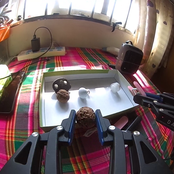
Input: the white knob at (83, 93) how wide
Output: 2.4 cm.
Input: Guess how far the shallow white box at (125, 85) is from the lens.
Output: 24.2 cm.
